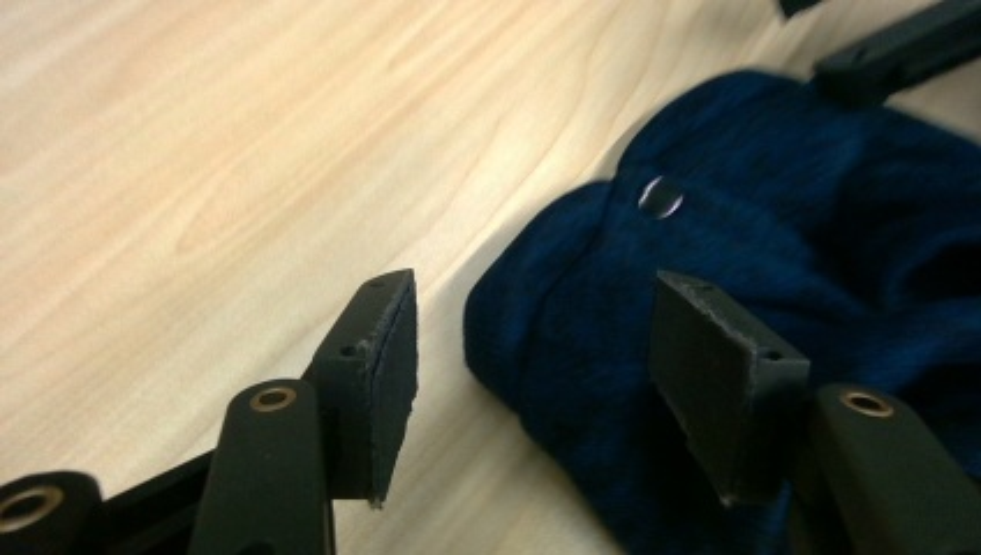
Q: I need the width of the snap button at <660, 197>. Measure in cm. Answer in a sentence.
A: It measures about 1.3 cm.
